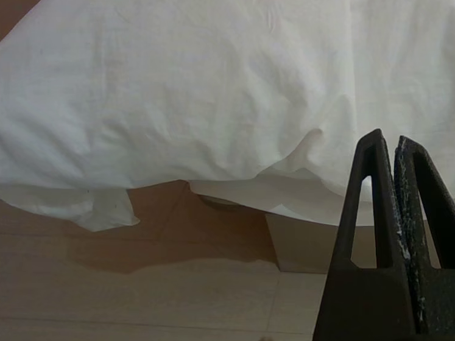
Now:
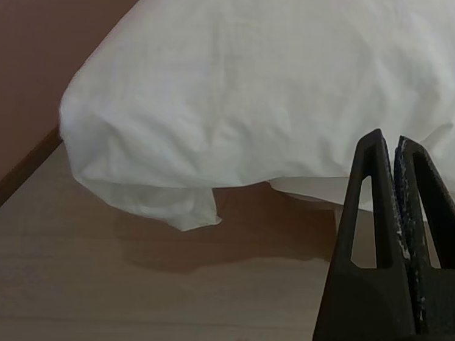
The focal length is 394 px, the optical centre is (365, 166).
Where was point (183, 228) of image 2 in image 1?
[92, 228]
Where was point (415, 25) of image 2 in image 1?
[282, 32]
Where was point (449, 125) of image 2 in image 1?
[319, 131]
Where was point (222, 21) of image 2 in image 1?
[106, 25]
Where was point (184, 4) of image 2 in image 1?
[71, 7]
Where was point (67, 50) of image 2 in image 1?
hidden
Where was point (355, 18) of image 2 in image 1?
[226, 24]
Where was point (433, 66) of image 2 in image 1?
[297, 72]
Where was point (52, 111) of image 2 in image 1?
hidden
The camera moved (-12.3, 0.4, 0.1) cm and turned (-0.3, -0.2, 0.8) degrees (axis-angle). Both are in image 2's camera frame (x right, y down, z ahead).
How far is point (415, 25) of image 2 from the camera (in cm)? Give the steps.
Match in image 1: (282, 32)
Lens distortion: small
Corrected for the turn = (282, 32) rotated by (0.3, 0.2, -0.8) degrees = (281, 31)
Shift in x = 281 - 415 = -134 px
Pixels from centre = 281 - 365 = -84 px
Depth = (focal length * move right - pixels from centre * move ahead) / shift = (394 * (-12.3) - (-84) * 0.1) / (-134) = (-4846.2 - (-8.4)) / (-134) = -4837.8 / (-134) = 36.1 cm
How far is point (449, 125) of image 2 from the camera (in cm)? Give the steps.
Match in image 1: (319, 131)
Lens distortion: small
Corrected for the turn = (319, 131) rotated by (0.3, 0.2, -0.8) degrees = (320, 130)
Shift in x = 320 - 449 = -129 px
Pixels from centre = 320 - 365 = -45 px
Depth = (focal length * move right - pixels from centre * move ahead) / shift = (394 * (-12.3) - (-45) * 0.1) / (-129) = (-4846.2 - (-4.5)) / (-129) = -4841.7 / (-129) = 37.5 cm
